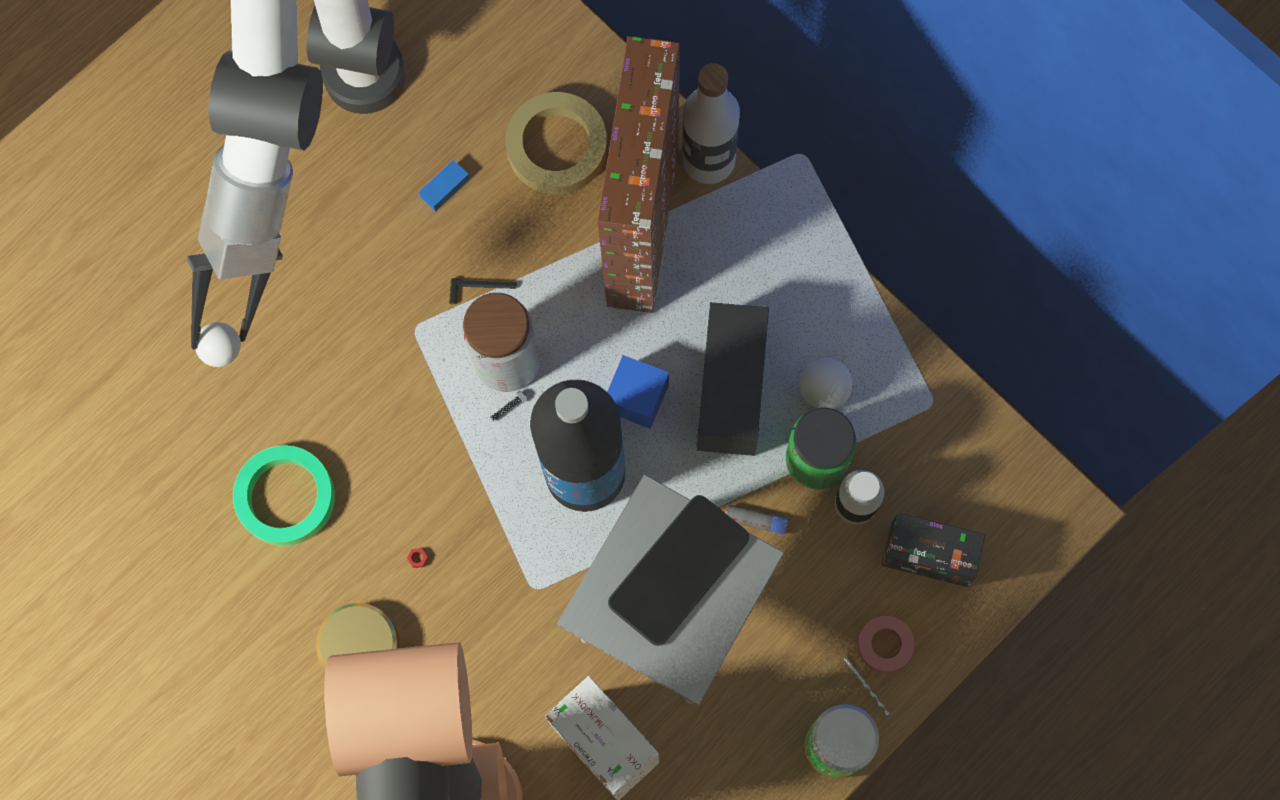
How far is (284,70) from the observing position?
1646mm

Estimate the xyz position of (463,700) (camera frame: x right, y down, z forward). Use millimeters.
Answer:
(-146, 249, 1620)

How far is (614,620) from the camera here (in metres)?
1.92

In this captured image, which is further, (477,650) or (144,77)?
(144,77)

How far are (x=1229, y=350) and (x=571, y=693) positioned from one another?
81.8cm

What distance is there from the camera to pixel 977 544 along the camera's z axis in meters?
2.04

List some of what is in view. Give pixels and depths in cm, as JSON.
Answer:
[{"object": "phone", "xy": [678, 570], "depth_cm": 191.8}, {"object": "box", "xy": [640, 173], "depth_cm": 190.2}]

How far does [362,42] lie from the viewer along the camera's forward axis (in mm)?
2103

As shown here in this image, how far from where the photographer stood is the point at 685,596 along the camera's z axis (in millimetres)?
1912

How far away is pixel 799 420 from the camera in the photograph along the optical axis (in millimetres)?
2027

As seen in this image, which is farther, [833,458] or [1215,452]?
[1215,452]

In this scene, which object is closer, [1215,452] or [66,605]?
[66,605]

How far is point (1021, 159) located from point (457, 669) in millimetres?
959

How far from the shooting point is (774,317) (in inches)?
85.27

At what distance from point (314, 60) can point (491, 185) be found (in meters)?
0.24

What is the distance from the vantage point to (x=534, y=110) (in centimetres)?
220.4

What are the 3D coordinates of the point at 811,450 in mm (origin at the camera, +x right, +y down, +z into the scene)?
(177, 52, 2018)

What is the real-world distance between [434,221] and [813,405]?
0.47 metres
